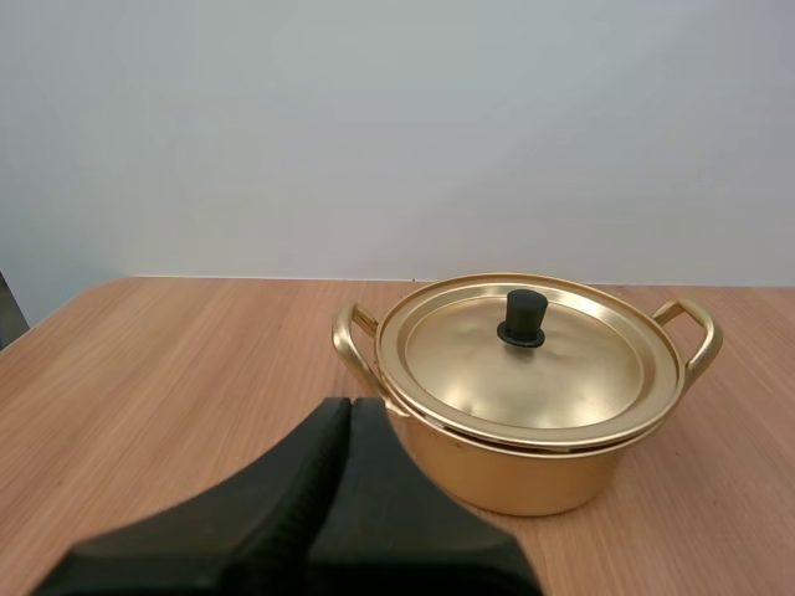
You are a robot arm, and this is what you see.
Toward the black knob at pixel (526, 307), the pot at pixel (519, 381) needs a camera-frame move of 1 cm right, 4 cm up and 2 cm forward.
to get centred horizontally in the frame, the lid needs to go left.
